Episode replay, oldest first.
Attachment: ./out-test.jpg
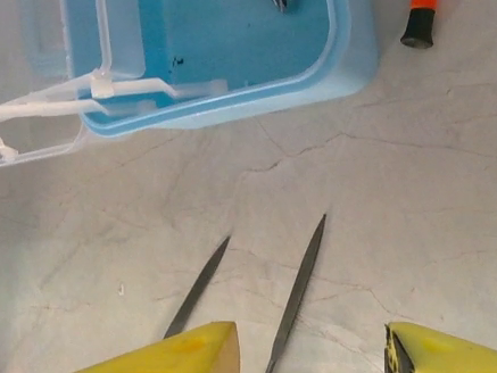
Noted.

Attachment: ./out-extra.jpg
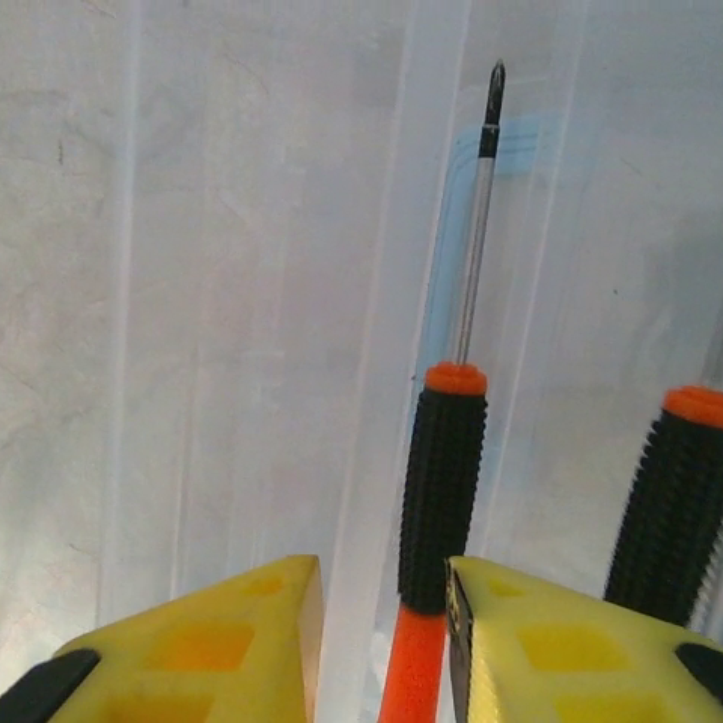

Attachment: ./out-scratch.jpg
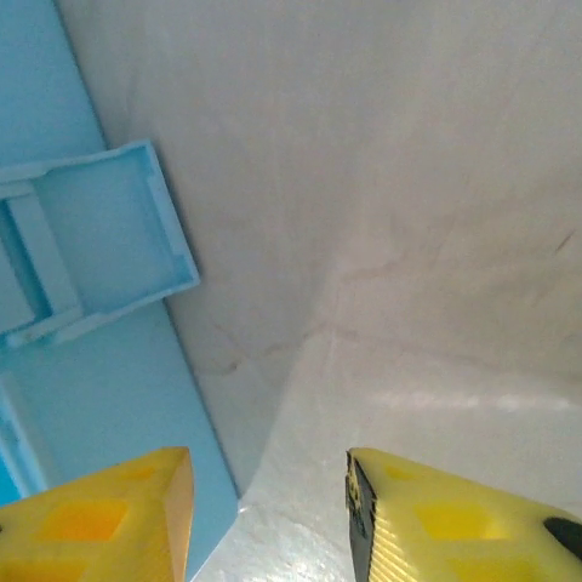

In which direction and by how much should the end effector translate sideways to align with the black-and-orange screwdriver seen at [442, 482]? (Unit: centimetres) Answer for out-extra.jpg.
1.1 right
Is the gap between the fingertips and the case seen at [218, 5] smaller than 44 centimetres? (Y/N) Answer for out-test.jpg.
Y.
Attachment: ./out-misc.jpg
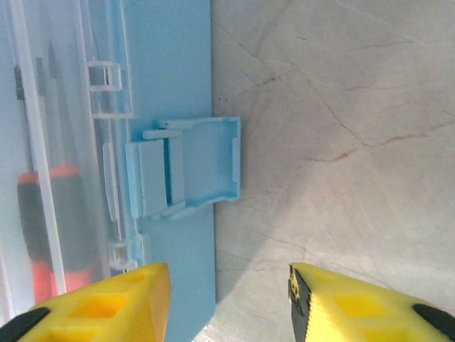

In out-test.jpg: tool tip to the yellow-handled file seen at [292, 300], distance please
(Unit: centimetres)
17.4
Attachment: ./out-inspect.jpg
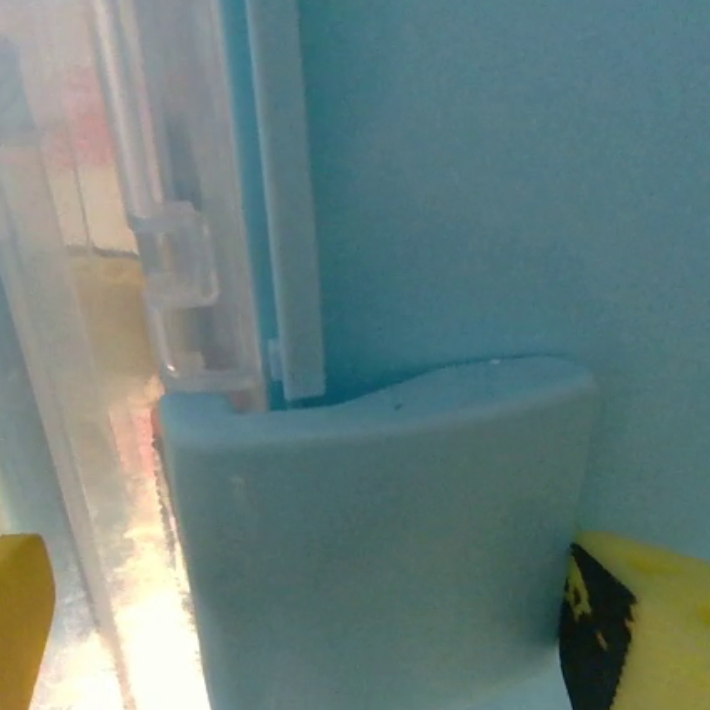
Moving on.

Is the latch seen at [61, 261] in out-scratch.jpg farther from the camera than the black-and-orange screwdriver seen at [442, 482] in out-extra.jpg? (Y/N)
Y.
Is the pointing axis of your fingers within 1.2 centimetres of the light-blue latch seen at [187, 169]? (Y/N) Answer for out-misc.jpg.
N.
